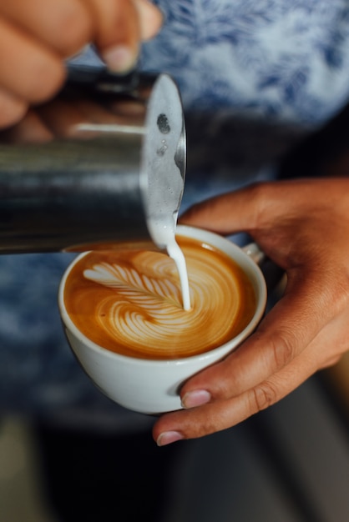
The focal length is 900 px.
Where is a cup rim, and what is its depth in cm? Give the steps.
Position in the image: (196, 357)
Opposite edges: (73, 333), (265, 282)
Apparent size = √((265 - 73)² + (333 - 282)²) = 199 px
True size ≈ 9.3 cm
Depth = focal length · true size / apparent size = 900 · 9.3 / 199 = 42.1 cm
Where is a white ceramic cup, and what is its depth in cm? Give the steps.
Position in the image: (160, 373)
Opposite edges: (102, 390), (260, 257)
Apparent size = √((260 - 102)² + (390 - 257)²) = 207 px
True size ≈ 9.3 cm
Depth = focal length · true size / apparent size = 900 · 9.3 / 207 = 40.4 cm
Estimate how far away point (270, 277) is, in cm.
48.3
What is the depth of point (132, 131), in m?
0.337
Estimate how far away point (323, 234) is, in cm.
45.4
